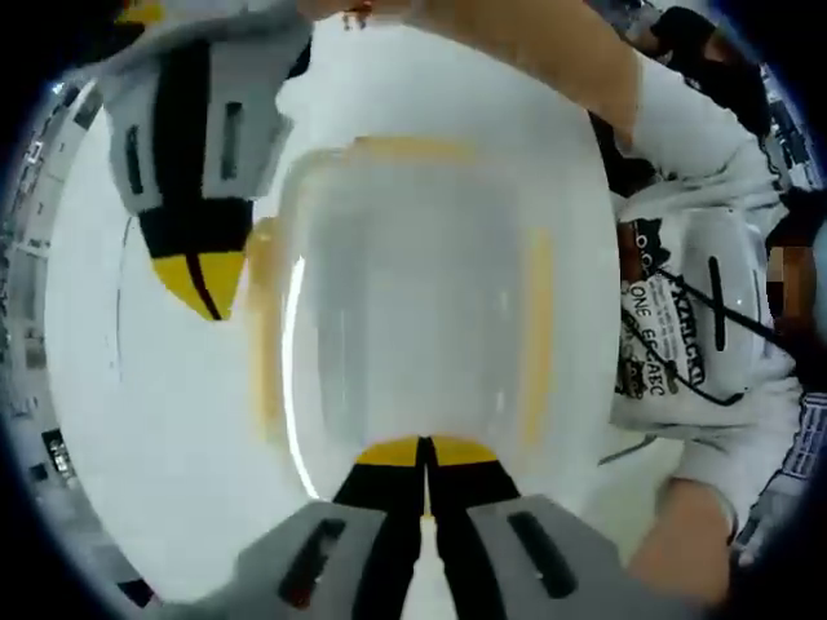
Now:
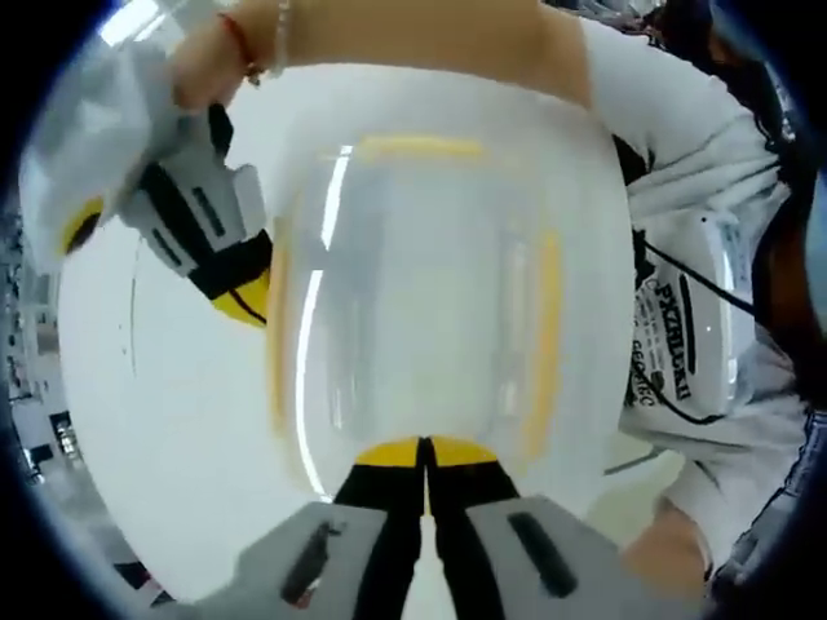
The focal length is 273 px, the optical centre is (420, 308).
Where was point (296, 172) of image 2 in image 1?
[287, 172]
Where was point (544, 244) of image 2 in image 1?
[532, 248]
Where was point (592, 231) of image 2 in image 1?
[578, 236]
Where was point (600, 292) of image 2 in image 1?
[585, 294]
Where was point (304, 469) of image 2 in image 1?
[295, 473]
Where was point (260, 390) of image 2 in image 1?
[249, 393]
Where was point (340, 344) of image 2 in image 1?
[331, 345]
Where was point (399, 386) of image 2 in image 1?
[391, 388]
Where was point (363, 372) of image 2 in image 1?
[354, 374]
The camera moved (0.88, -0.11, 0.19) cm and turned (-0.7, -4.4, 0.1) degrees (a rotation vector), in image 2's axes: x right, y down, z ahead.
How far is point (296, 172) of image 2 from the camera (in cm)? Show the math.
Same point in image 1: (287, 172)
Lens distortion: too large to triangulate
Estimated depth ≈ 19.8 cm
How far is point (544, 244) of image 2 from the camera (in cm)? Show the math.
Same point in image 1: (532, 248)
Lens distortion: too large to triangulate
Estimated depth ≈ 19.7 cm
